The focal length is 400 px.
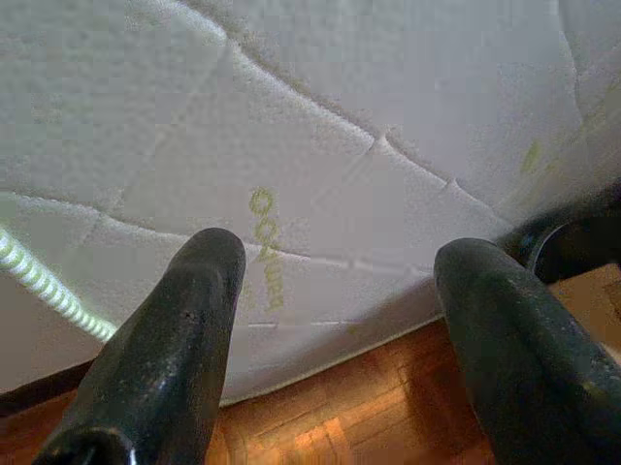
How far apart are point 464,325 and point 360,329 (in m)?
0.442

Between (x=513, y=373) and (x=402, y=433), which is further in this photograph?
(x=402, y=433)

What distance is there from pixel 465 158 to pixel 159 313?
240 mm

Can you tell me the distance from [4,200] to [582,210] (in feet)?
1.849

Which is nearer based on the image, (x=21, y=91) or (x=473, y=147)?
(x=21, y=91)

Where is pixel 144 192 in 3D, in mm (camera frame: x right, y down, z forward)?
(-74, -18, 171)

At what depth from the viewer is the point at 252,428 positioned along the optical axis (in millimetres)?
603

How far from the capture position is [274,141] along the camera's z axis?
0.178 meters

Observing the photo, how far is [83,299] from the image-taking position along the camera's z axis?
0.214 m

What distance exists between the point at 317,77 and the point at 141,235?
11.3cm

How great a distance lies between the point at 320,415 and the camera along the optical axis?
614mm

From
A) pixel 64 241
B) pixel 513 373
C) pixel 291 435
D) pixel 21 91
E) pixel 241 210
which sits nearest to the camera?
pixel 513 373

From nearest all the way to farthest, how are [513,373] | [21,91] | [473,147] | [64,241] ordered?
[513,373], [21,91], [64,241], [473,147]

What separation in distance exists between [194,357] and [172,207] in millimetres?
137

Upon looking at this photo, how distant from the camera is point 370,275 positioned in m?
0.361

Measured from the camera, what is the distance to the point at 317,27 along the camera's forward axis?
14.2 centimetres

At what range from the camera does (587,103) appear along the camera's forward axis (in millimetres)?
270

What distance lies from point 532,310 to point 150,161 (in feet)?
0.480

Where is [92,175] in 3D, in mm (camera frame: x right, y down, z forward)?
(-87, -23, 155)

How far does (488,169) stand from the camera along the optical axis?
287mm

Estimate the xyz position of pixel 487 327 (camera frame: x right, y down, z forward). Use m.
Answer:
(0.033, 0.018, 0.074)

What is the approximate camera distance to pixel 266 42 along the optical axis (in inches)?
5.46
